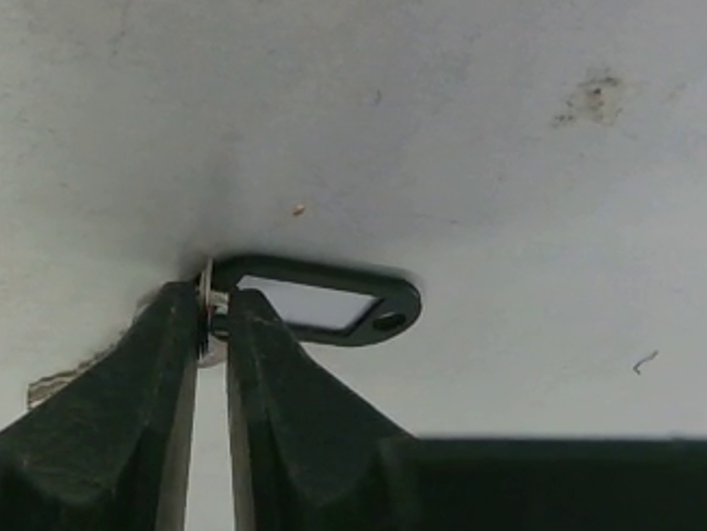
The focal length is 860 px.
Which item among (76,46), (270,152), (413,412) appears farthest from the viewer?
(413,412)

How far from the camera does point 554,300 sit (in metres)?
0.195

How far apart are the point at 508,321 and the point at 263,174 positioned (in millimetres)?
81

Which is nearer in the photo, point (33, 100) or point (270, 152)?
point (33, 100)

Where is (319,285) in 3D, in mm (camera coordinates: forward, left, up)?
(161, 7, -4)

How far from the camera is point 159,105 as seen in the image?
0.120 m

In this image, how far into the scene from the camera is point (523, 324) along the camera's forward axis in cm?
19.9

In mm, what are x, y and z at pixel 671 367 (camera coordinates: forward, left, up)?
(239, -82, -26)

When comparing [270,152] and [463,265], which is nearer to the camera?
[270,152]

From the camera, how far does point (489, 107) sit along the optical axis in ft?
0.458

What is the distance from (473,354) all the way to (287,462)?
136mm

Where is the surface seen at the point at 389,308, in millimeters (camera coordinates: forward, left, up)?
(173, -7, -8)

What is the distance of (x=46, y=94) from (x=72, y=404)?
0.048 meters

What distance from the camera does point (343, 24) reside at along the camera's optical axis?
0.118m

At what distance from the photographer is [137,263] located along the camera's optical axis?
147 millimetres

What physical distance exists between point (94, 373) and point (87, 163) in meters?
0.041

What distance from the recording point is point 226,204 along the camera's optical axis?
0.463ft

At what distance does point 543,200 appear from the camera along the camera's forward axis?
16.4 centimetres

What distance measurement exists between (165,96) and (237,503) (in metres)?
0.062

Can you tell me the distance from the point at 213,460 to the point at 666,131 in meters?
0.128

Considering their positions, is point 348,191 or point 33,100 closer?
point 33,100

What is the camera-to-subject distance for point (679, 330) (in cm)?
22.2

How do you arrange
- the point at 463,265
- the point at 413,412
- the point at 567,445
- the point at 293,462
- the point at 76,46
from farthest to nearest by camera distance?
the point at 413,412 → the point at 463,265 → the point at 76,46 → the point at 293,462 → the point at 567,445
